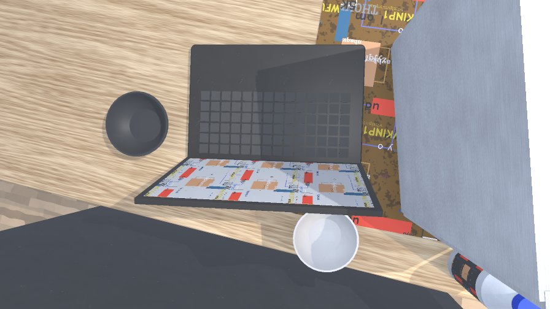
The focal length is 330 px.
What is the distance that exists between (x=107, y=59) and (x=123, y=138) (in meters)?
0.157

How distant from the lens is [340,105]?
57.3cm

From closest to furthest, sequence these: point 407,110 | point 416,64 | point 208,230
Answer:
point 416,64
point 407,110
point 208,230

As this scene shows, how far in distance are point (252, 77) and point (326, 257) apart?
340 mm

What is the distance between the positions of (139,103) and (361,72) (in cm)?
40.2

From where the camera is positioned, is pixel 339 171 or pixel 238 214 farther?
pixel 238 214

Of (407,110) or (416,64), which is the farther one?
(407,110)

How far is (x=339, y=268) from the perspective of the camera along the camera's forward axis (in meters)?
0.551

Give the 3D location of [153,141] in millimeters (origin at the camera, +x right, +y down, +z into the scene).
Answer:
(-224, -24, 618)

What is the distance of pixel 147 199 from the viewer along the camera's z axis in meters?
0.423

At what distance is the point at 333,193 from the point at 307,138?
160 millimetres

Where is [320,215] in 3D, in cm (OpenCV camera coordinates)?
(7.9, 10.6, 58.1)

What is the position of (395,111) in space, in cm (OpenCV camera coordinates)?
(20.6, -7.3, 57.1)

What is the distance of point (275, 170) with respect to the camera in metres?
0.530

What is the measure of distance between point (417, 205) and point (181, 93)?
17.47 inches

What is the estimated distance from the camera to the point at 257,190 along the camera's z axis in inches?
17.75

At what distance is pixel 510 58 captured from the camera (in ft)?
0.799

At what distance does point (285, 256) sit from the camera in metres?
1.199

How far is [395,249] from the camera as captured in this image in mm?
580

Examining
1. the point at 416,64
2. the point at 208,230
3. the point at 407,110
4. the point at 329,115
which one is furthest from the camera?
the point at 208,230

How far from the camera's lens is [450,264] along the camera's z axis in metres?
0.556

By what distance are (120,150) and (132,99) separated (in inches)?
3.77
